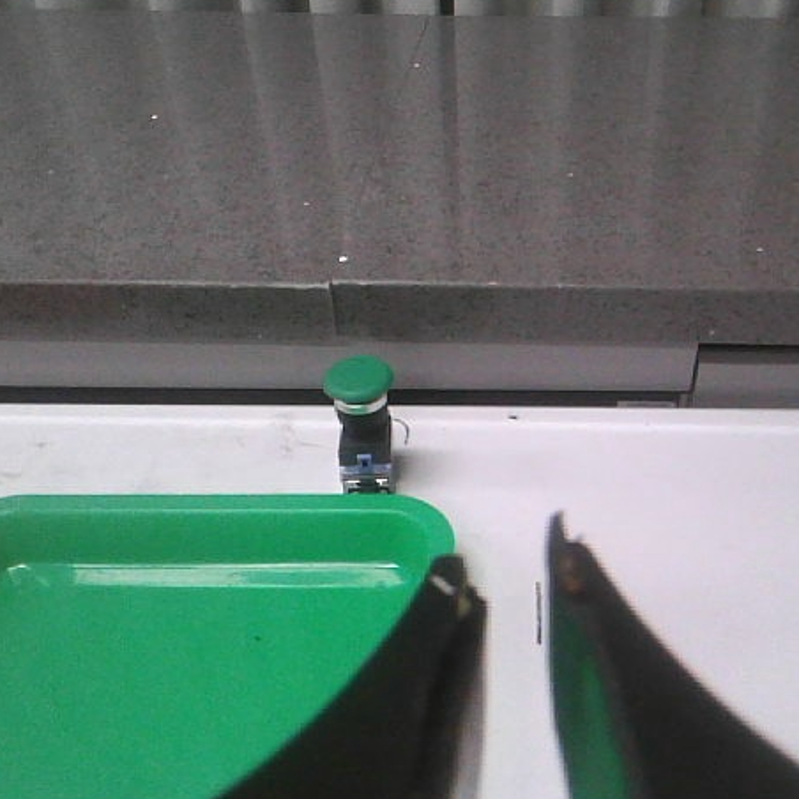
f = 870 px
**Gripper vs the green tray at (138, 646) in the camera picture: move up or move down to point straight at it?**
Down.

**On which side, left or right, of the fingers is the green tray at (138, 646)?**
Left.

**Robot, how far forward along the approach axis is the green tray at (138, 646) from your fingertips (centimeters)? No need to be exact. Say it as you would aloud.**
Twenty-four centimetres.

